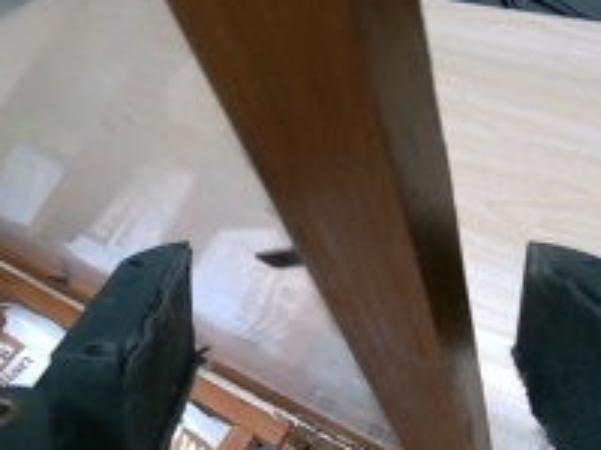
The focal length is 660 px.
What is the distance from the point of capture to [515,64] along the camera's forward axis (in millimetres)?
376

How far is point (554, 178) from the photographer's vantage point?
0.306m

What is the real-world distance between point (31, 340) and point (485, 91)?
0.263 m

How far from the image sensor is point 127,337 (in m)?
0.072

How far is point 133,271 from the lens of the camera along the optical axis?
0.289 ft

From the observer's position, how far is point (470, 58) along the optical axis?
0.387m

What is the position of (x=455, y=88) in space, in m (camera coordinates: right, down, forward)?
(0.087, -0.077, 0.369)

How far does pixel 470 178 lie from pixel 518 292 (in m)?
0.072

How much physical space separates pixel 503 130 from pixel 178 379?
28.6 cm

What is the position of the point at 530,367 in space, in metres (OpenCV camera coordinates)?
(0.033, 0.021, 0.094)

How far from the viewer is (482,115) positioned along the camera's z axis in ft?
1.140

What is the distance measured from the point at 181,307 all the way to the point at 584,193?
255 millimetres

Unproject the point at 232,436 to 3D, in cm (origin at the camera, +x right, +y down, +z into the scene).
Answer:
(-1.9, 6.0, 18.3)

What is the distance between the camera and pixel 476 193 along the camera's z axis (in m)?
0.308

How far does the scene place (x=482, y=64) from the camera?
15.01 inches

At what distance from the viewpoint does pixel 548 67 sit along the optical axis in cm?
36.9
